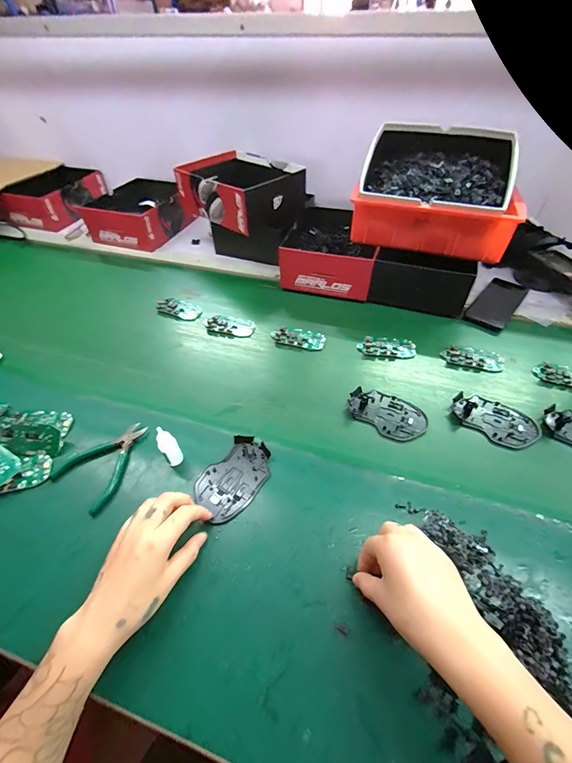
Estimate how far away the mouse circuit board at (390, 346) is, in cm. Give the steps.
Edges: (356, 346), (416, 351)
True span parallel to the image plane ≈ 10.8 cm
Span in the image = √((416 - 356)² + (351 - 346)²) = 60 px
Focal length ≈ 340 px
Distance = focal length × true span / span in the image = 340 × 10.8 / 60 = 61.2 cm
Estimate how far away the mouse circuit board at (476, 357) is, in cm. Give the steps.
Edges: (439, 354), (504, 364)
True span parallel to the image plane ≈ 11.2 cm
Span in the image = √((504 - 439)² + (364 - 354)²) = 66 px
Distance = focal length × true span / span in the image = 340 × 11.2 / 66 = 57.7 cm
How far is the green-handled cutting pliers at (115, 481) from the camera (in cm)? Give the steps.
Edges: (50, 479), (148, 428)
True span parallel to the image plane ≈ 14.9 cm
Span in the image = √((148 - 50)² + (479 - 428)²) = 110 px
Distance = focal length × true span / span in the image = 340 × 14.9 / 110 = 46.1 cm
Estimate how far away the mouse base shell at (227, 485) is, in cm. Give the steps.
Edges: (262, 441), (202, 506)
True span parallel to the image plane ≈ 11.5 cm
Span in the image = √((262 - 202)² + (506 - 441)²) = 88 px
Distance = focal length × true span / span in the image = 340 × 11.5 / 88 = 44.4 cm
